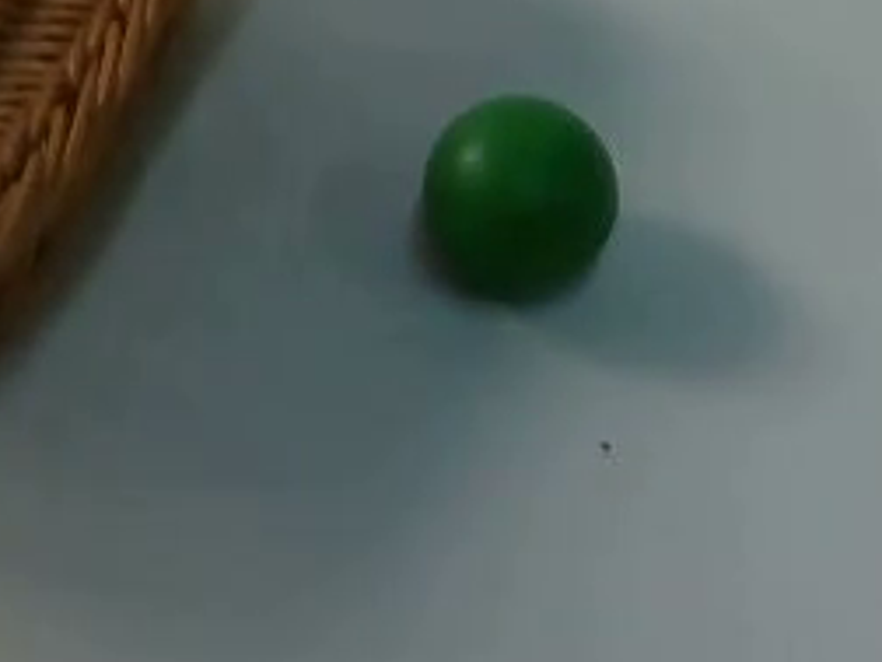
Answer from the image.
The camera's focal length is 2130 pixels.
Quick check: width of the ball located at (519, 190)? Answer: 4.5 cm
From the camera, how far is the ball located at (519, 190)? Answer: 47.2 cm
